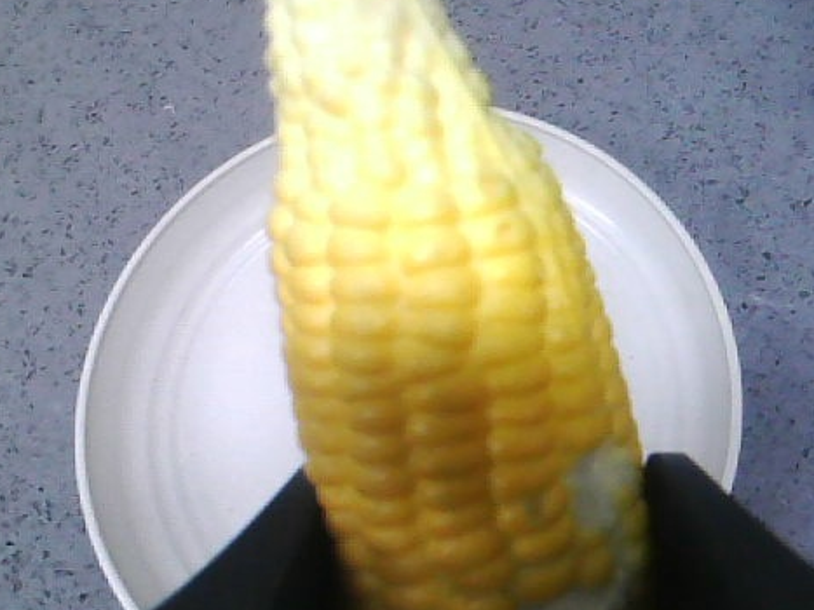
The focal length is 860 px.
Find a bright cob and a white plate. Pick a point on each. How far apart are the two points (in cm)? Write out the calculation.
Bright cob: at (469, 441), depth ≈ 9.4 cm
White plate: at (187, 440), depth ≈ 26.1 cm
Difference across the image ≈ 9.3 cm
Depth difference = 26.1 − 9.4 = 16.7 cm
Distance = √(difference across the image² + depth difference²) = √(9.3² + 16.7²) = 19.1 cm
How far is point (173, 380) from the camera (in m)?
0.267
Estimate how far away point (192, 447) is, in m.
0.260
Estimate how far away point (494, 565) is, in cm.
9.6
